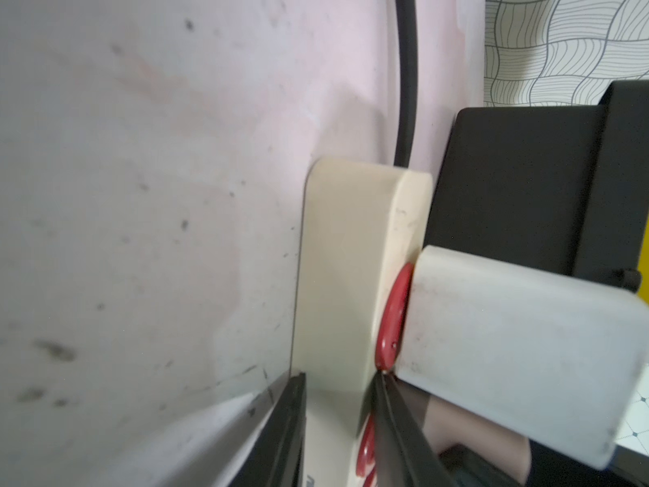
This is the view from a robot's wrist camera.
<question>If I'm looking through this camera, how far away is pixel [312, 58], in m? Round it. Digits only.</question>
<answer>0.07</answer>
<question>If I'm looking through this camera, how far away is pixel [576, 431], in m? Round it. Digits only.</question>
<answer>0.07</answer>
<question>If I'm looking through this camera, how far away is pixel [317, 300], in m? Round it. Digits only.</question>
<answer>0.09</answer>
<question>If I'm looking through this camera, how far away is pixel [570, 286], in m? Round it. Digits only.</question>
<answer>0.07</answer>
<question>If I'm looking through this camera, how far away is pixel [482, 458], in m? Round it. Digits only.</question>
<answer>0.08</answer>
